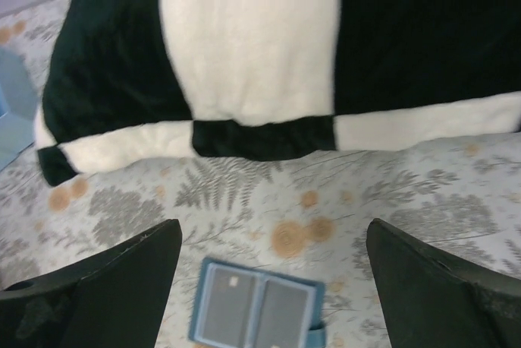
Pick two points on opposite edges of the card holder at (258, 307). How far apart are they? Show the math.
True span ≈ 16.4 cm
Edge pixels: (195, 301), (325, 330)
Span in pixels = √((325 − 195)² + (330 − 301)²) = 133 px
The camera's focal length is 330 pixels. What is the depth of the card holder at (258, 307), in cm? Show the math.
Distance = focal length × true span ÷ span in pixels = 330 × 16.4 ÷ 133 = 40.7 cm
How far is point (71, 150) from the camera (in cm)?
33.3
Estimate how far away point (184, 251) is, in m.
0.435
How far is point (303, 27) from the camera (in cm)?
23.7
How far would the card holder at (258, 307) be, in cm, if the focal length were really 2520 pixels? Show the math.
Distance = focal length × true span ÷ span in pixels = 2520 × 16.4 ÷ 133 = 310.7 cm
